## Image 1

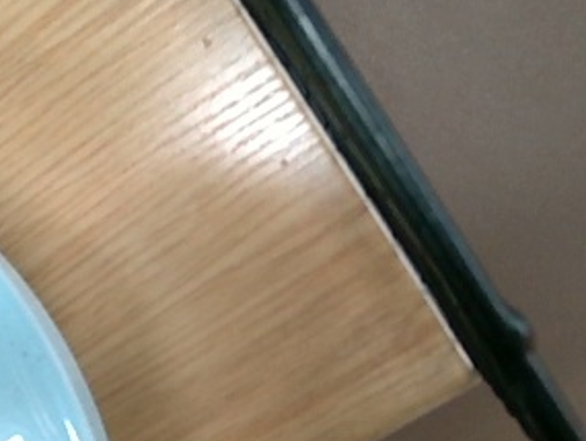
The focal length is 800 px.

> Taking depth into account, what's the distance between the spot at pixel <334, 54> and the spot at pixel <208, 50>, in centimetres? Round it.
5
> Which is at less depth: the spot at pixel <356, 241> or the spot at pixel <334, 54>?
spot at pixel <334, 54>
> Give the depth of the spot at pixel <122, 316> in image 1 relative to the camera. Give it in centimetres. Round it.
19
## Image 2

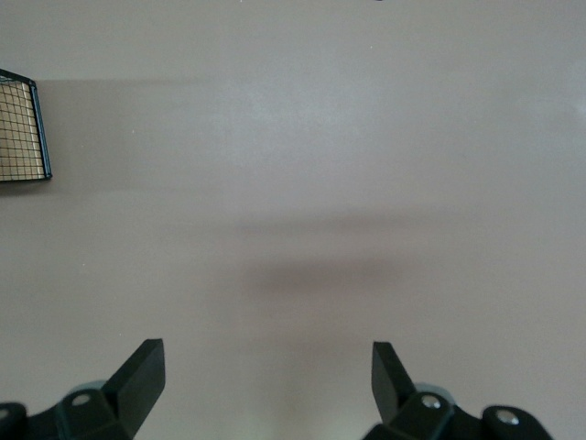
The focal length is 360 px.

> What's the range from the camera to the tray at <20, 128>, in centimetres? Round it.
55
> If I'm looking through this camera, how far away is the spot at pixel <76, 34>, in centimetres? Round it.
55
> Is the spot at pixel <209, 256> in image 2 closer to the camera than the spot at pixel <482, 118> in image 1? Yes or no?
No.
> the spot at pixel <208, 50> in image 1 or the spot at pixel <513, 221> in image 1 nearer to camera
spot at pixel <208, 50> in image 1
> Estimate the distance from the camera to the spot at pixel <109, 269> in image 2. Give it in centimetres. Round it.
61
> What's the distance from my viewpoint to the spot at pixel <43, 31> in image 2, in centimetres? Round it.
55
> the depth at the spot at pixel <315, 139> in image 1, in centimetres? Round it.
18
